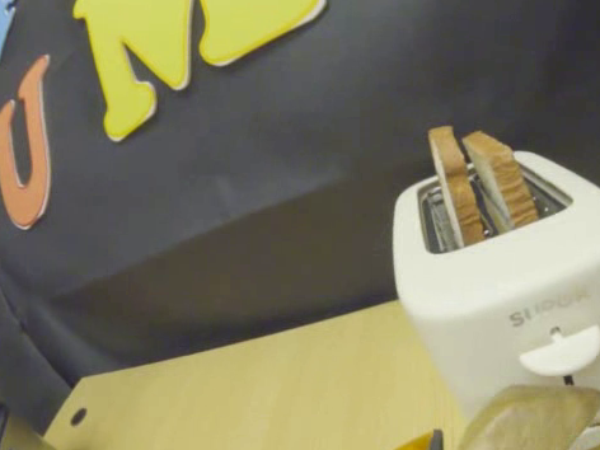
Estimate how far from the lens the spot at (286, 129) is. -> roughly 42.6 cm
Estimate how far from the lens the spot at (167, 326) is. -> roughly 63.5 cm
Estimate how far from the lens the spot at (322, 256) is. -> roughly 47.7 cm
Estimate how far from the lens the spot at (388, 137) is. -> roughly 39.4 cm
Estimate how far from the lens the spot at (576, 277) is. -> roughly 13.1 cm
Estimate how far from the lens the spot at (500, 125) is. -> roughly 35.5 cm
